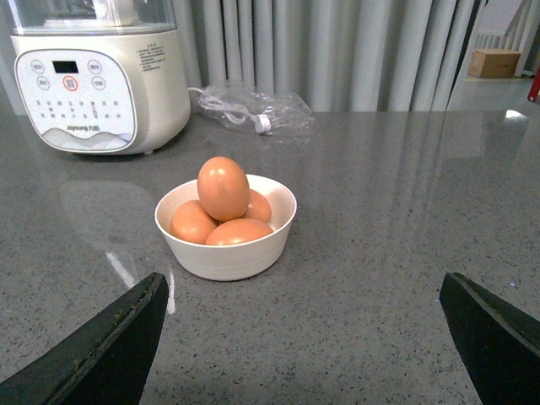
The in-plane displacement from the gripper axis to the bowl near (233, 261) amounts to 3.6 centimetres left and 9.3 centimetres down.
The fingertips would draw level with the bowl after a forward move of 12.2 centimetres.
